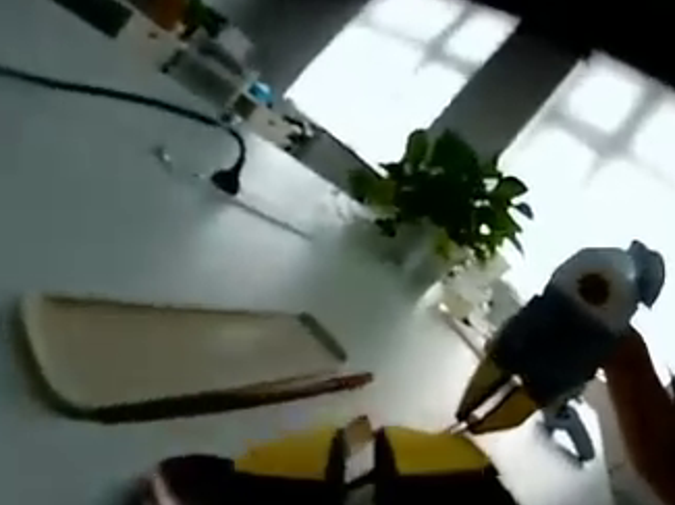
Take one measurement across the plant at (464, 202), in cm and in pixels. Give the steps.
Actual size ≈ 35.5 cm
Endpoints: (385, 169), (519, 225)
Apparent size = √((519 - 385)² + (225 - 169)²) = 145 px
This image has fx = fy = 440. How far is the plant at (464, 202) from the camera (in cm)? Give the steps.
Distance = focal length × actual size / apparent size = 440 × 35.5 / 145 = 107.7 cm
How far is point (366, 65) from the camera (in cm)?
380.9
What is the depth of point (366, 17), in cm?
403.1
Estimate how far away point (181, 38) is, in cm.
255.7
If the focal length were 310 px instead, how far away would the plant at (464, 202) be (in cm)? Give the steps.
Distance = focal length × actual size / apparent size = 310 × 35.5 / 145 = 75.9 cm
